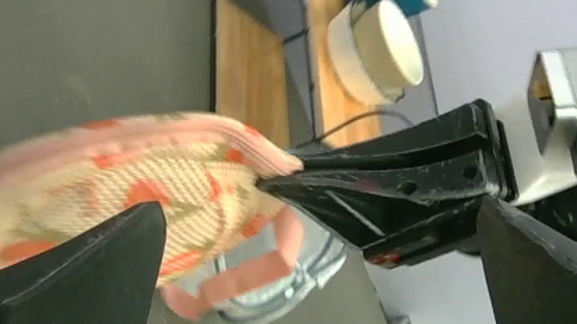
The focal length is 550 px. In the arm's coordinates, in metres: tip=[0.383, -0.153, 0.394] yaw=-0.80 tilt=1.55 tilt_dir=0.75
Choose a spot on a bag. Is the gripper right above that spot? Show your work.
Bag: at (91, 186)
Spot straight below the gripper: left of the picture
Gap right in the picture ≈ -0.009 m (as if seen from straight overhead; perspective puts the point's pixel right of the landing spot)
Gap up in the picture ≈ 0.049 m
Picture right, in the arm's axes = (cos(yaw), sin(yaw)) = (cos(-0.80), sin(-0.80)) = (0.697, -0.717)
Picture up, in the arm's axes = (-sin(yaw), cos(yaw)) = (0.717, 0.697)
Move = gap right × picture right + gap up × picture up = -0.009 × (0.697, -0.717) + 0.049 × (0.717, 0.697) = (0.029, 0.041) m
Goal = tip + move = (0.383, -0.153) + (0.029, 0.041) = (0.412, -0.112) m
Distance to move = √(0.029² + 0.041²) = 0.050 m
Lined up (within 0.02 m)? 0.050 ≥ 0.02, so no
